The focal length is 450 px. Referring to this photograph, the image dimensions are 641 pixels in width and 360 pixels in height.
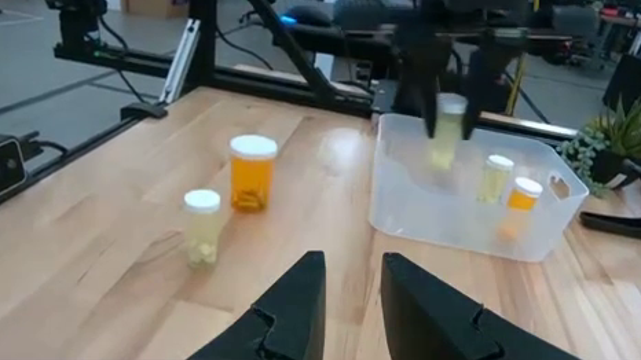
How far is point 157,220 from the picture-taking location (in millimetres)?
406

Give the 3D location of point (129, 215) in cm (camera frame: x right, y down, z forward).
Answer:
(-17.5, 3.2, 40.6)

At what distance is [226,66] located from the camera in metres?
0.811

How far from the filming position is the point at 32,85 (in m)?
2.768

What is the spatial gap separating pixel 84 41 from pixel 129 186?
480 mm

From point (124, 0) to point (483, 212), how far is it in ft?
16.861

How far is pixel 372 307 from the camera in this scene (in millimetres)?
347

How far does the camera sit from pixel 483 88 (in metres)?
0.337

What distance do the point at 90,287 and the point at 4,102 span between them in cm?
276.6

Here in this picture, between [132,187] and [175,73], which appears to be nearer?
[132,187]

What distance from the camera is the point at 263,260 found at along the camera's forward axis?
1.235 feet

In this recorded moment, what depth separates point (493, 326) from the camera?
68mm

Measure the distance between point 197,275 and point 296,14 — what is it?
2.969 ft

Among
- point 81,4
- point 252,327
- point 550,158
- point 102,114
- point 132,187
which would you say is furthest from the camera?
point 102,114

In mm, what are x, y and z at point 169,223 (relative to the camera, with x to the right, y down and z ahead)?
(-138, 40, 404)

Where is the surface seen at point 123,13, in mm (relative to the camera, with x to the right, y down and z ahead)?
(-2088, -1765, 4711)

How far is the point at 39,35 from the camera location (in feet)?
12.511

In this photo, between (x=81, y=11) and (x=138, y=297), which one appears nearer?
(x=138, y=297)

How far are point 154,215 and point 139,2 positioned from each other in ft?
16.282

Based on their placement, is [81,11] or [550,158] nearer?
[550,158]

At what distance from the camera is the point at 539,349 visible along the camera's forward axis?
61 mm

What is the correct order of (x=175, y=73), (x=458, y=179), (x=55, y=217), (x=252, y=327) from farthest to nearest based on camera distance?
(x=175, y=73)
(x=458, y=179)
(x=55, y=217)
(x=252, y=327)

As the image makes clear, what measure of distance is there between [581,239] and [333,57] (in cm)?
74.6
